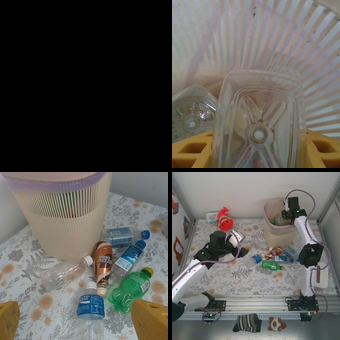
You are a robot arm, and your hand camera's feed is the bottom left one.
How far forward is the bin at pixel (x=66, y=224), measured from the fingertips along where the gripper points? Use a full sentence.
Only counting the approach direction, the bin at pixel (x=66, y=224) is forward of the fingertip plane by 25.1 cm.
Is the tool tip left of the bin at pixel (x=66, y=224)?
No.
